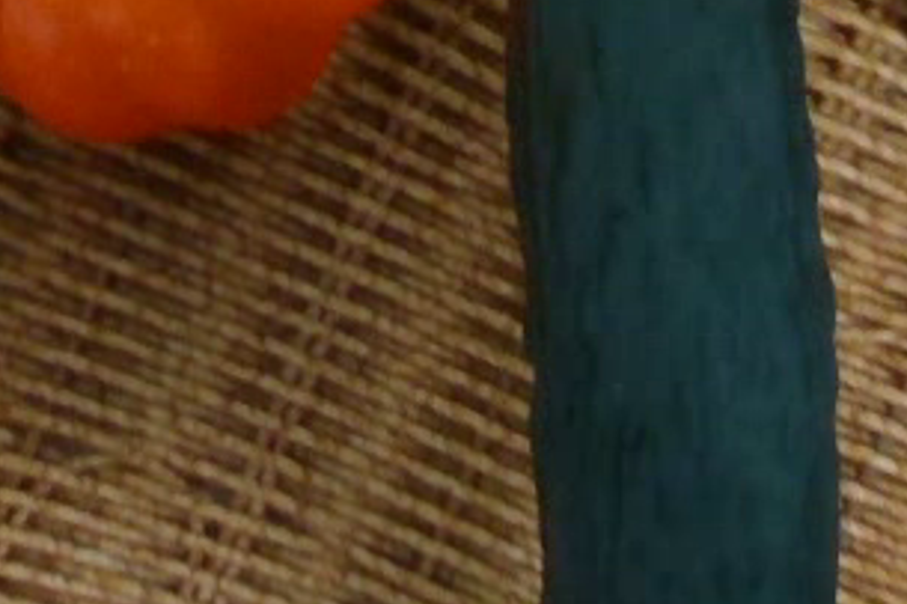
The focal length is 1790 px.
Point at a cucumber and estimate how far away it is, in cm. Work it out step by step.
Location: (682, 310)
Edge pixels: (535, 463), (835, 444)
Span in pixels = sqrt((835 - 535)**2 + (463 - 444)**2) = 301 px
True span ~ 3.0 cm
Depth = focal length * true span / span in pixels = 1790 * 3.0 / 301 = 17.8 cm
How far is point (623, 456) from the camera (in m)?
0.18
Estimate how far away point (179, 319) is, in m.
0.28
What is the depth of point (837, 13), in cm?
27.3
